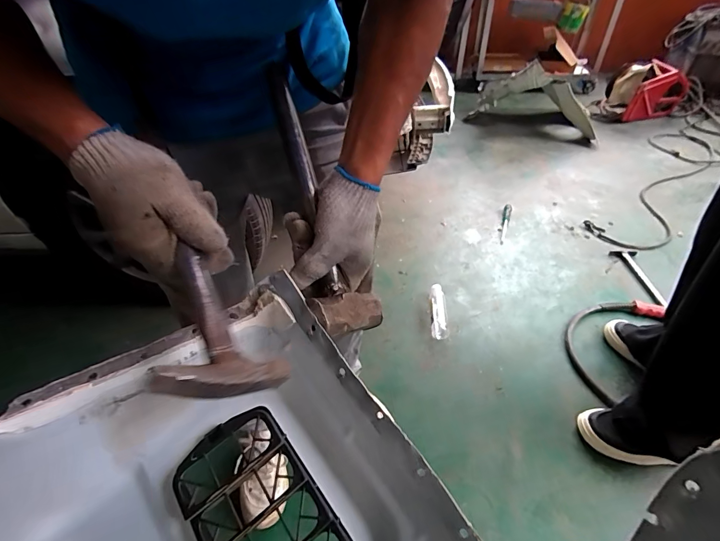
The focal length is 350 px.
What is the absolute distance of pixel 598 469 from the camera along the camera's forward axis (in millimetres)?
809

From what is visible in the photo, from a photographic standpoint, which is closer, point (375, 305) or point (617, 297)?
point (375, 305)

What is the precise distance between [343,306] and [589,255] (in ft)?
4.409

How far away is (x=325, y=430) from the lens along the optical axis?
313 mm

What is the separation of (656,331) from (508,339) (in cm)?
36.2

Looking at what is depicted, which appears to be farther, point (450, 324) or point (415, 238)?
point (415, 238)

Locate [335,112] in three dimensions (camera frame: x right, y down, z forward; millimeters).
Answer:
(-33, -220, 495)

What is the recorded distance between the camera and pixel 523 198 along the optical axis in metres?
1.755

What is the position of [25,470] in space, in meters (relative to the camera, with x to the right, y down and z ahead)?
(-0.255, 0.153, 0.272)

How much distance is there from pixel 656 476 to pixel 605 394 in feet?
0.687

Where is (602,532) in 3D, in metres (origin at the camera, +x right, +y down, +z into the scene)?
(0.512, 0.553, 0.740)

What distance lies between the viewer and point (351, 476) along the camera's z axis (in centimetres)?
29.5

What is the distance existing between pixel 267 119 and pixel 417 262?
3.118 ft

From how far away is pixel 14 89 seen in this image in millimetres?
275

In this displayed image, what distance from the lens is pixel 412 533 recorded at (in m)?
0.267

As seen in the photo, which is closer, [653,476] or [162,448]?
[162,448]

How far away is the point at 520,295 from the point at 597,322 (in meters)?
0.238

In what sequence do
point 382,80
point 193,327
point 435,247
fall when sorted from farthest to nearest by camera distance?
point 435,247, point 382,80, point 193,327

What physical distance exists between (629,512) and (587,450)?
0.129 meters

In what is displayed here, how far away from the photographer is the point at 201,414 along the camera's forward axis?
322 mm

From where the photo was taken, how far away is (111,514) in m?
0.298

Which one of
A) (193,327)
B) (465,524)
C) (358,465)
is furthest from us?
(193,327)

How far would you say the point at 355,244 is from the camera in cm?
35.2
